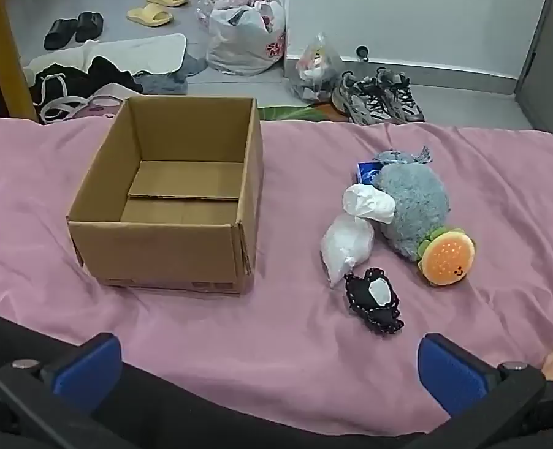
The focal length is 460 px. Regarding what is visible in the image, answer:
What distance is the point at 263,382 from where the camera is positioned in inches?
14.41

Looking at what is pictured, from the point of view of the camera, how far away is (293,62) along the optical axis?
1509 millimetres

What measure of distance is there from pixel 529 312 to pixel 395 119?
102.3 cm

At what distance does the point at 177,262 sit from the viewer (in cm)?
39.6

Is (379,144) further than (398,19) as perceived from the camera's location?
No

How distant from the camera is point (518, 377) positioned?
87 mm

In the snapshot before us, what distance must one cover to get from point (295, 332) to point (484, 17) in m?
1.474

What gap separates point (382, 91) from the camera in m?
1.382

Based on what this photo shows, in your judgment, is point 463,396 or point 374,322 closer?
point 463,396

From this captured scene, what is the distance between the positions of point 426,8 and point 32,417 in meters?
1.627

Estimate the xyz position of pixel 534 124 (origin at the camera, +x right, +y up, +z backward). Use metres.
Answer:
(0.950, 0.370, -1.460)

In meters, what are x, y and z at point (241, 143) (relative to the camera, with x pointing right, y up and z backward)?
(-0.041, 0.097, -0.541)

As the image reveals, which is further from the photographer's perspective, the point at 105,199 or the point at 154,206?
the point at 154,206

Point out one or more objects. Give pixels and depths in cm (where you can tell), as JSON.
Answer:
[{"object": "hamburger plush", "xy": [448, 258], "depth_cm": 44.2}, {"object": "grey plush toy", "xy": [411, 203], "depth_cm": 44.6}, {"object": "black lace-edged pouch", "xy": [373, 299]}, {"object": "open cardboard box", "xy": [169, 203], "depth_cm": 51.5}]

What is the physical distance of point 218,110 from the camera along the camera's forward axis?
1.675 ft

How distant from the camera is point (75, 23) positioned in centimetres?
176.5

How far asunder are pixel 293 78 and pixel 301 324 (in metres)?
1.220

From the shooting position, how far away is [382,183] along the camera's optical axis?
0.464 meters
